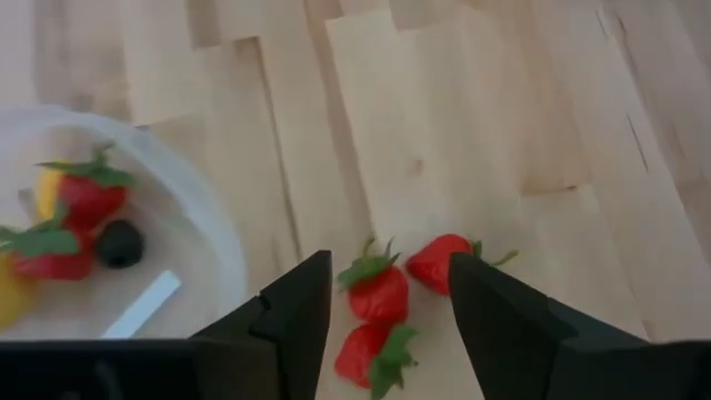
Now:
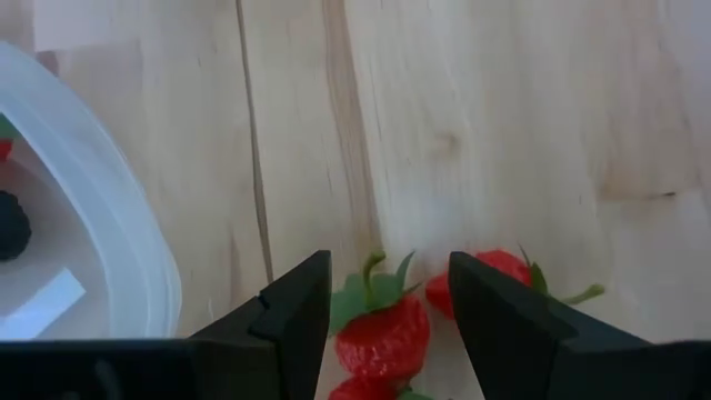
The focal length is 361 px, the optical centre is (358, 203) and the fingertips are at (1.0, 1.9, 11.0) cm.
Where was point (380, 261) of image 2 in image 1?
[373, 241]
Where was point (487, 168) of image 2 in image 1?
[442, 179]
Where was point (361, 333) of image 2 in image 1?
[365, 289]
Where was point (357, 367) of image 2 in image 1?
[362, 312]
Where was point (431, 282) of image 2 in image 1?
[408, 256]
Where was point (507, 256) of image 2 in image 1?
[455, 237]
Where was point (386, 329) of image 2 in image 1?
[381, 285]
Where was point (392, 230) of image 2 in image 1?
[380, 224]
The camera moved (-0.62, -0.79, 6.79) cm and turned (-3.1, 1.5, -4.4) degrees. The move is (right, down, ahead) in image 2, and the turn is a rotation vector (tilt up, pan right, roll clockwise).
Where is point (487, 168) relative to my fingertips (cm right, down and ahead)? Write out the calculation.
Match in image 1: (442, 179)
Lens distortion: small
Without the rotation = (442, 179) rotated by (3.1, -1.5, 4.4) degrees = (435, 166)
Disparity in x = 435 - 487 = -52 px
Pixels from centre = 435 - 358 = 77 px
Depth = (focal length * move right - pixels from centre * move ahead) / disparity = (361 * (-0.62) - 77 * 6.79) / (-52) = (-223.82 - 522.83) / (-52) = -746.65 / (-52) = 14.4 cm
Right of the camera = (x - centre x) * depth / focal length = (487 - 358) * 14.4 / 361 = 5.1 cm
Down from the camera = (y - centre y) * depth / focal length = (168 - 203) * 14.4 / 361 = -1.4 cm
Offset = (right, down, depth) - fingertips = (5.1, -1.4, 14.4) - (1.0, 1.9, 11.0) = (4.1, -3.3, 3.4) cm
Is that point where the fingertips would close? no
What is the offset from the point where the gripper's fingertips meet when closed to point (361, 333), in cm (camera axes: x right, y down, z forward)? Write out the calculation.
Match in image 1: (365, 289)
Lens distortion: small
Without the rotation = (365, 289) rotated by (3.1, -1.5, 4.4) degrees = (350, 269)
Disparity in y = 269 - 333 = -64 px
Pixels from centre = 269 - 203 = 66 px
Depth = (focal length * move down - pixels from centre * move ahead) / disparity = (361 * (-0.79) - 66 * 6.79) / (-64) = (-285.19 - 448.14) / (-64) = -733.33 / (-64) = 11.5 cm
Right of the camera = (x - centre x) * depth / focal length = (361 - 358) * 11.5 / 361 = 0.1 cm
Down from the camera = (y - centre y) * depth / focal length = (333 - 203) * 11.5 / 361 = 4.1 cm
Offset = (right, down, depth) - fingertips = (0.1, 4.1, 11.5) - (1.0, 1.9, 11.0) = (-0.9, 2.2, 0.5) cm
Is that point where the fingertips would close? no
